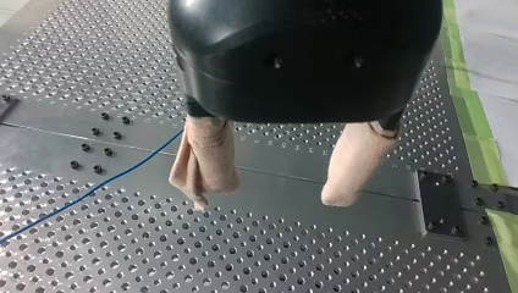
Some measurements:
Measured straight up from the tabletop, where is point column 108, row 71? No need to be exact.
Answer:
0 inches
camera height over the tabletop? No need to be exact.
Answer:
15 inches
